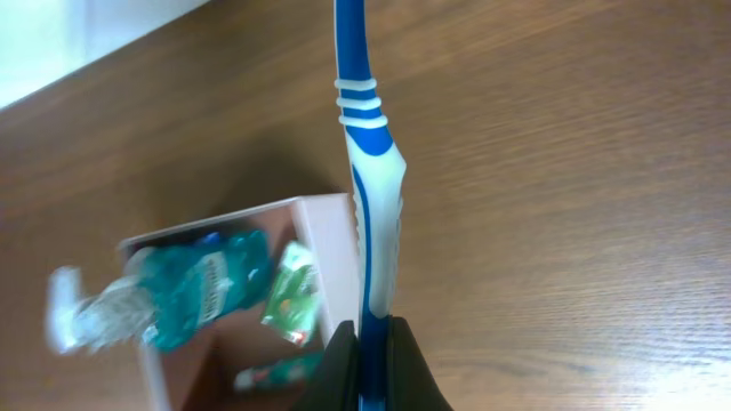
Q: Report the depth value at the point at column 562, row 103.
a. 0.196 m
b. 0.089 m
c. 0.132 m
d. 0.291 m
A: d. 0.291 m
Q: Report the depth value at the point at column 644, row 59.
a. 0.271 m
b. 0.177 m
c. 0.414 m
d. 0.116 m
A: a. 0.271 m
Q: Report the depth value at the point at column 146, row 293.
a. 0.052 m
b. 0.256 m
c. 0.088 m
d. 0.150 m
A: b. 0.256 m
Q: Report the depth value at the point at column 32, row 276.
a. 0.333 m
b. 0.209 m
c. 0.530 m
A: c. 0.530 m
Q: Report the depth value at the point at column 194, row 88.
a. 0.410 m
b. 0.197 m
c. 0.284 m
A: a. 0.410 m
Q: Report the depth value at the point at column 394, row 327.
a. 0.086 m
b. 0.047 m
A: a. 0.086 m
